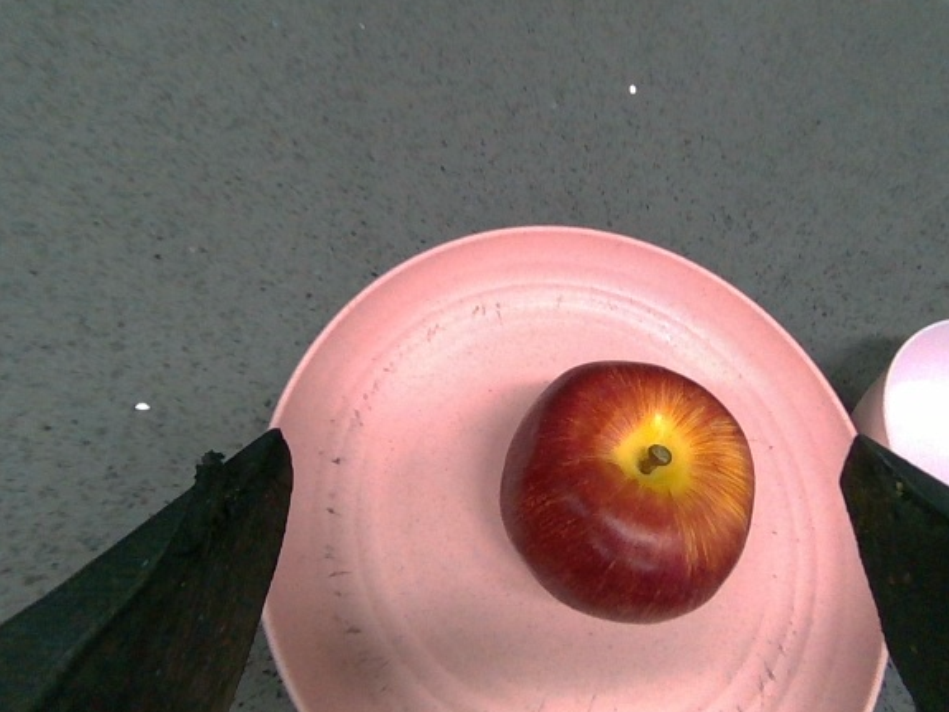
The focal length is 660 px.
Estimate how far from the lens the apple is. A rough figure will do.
18 cm

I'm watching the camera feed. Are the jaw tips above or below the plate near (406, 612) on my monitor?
above

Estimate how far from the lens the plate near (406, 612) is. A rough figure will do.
22 cm

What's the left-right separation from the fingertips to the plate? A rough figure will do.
4 cm left

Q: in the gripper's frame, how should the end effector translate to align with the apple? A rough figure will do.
3 cm right and 6 cm down

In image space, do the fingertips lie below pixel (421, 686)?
no

